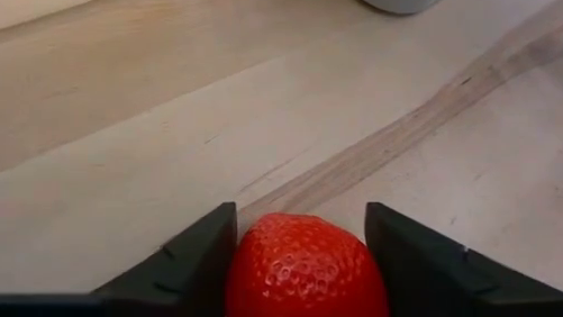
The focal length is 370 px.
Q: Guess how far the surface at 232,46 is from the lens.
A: Approximately 13.5 cm.
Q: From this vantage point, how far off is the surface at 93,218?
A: Approximately 10.3 cm.
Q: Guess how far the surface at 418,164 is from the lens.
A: Approximately 13.4 cm.
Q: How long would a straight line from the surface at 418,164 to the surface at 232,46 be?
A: Approximately 8.1 cm.
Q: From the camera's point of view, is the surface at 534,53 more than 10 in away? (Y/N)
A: N.
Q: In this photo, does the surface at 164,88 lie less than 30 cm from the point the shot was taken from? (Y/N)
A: Y.
